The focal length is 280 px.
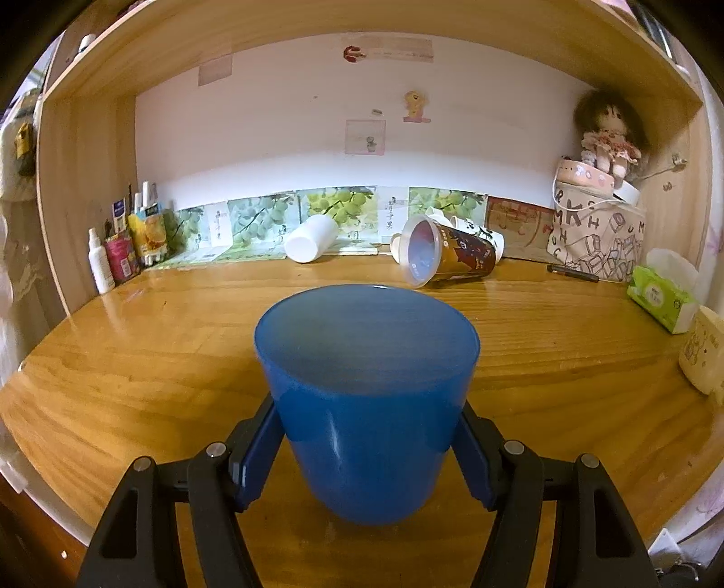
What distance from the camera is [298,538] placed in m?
0.106

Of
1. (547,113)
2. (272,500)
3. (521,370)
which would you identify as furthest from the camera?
(547,113)

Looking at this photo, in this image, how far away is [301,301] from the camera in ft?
0.321

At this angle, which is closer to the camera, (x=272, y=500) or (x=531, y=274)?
(x=272, y=500)

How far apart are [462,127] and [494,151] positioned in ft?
0.258

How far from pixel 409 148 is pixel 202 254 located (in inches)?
18.27

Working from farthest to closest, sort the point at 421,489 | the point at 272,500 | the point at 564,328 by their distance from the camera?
the point at 564,328 → the point at 272,500 → the point at 421,489

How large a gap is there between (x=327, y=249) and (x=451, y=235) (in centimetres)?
22.5

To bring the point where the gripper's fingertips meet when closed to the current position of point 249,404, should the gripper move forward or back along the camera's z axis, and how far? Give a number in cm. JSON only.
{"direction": "forward", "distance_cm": 5.5}

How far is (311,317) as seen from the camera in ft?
0.293

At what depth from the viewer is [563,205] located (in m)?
0.415

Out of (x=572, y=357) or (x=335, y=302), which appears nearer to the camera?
(x=335, y=302)

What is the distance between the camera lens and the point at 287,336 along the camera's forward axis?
3.21 inches

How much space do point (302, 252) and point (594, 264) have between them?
1.703 ft

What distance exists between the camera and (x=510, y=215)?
49.4cm

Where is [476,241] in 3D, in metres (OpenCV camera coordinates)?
(0.141, -0.099, 0.332)

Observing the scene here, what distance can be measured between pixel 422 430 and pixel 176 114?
0.714m

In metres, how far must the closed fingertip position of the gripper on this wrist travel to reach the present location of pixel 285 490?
0.075

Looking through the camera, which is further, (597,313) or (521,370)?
(597,313)

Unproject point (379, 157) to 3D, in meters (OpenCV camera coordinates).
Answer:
(0.024, -0.296, 0.454)

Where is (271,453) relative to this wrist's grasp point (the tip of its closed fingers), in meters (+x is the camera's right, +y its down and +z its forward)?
(-0.035, 0.011, -0.042)

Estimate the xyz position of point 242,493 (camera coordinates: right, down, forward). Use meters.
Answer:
(-0.036, 0.050, 0.063)

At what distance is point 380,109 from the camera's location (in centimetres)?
40.4

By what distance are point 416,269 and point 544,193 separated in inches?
15.17

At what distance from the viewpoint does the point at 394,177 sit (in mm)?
472

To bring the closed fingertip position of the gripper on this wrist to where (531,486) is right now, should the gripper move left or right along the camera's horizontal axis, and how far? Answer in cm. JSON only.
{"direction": "right", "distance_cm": 4.1}

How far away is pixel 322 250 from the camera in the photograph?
0.417 meters
